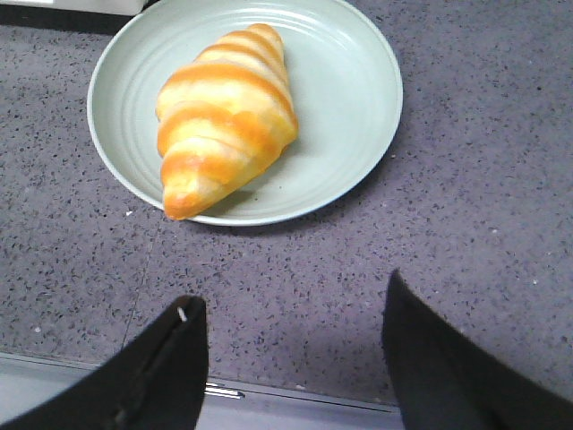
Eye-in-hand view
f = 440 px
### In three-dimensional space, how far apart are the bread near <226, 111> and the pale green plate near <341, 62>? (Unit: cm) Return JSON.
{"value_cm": 12.1}

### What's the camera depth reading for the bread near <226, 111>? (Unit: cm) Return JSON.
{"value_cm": 23.4}

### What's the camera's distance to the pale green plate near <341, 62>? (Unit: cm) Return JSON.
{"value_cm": 31.6}

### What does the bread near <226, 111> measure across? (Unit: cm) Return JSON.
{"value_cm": 7.6}

